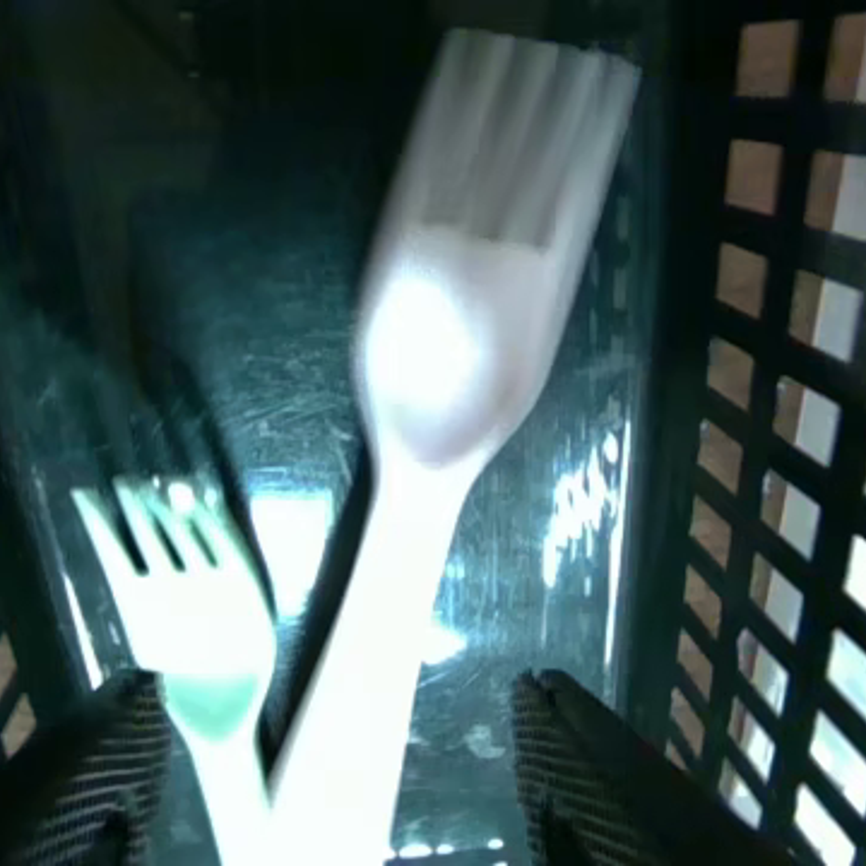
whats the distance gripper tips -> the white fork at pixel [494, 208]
Approx. 6.8 cm.
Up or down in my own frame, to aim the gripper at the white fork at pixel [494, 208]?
Up.
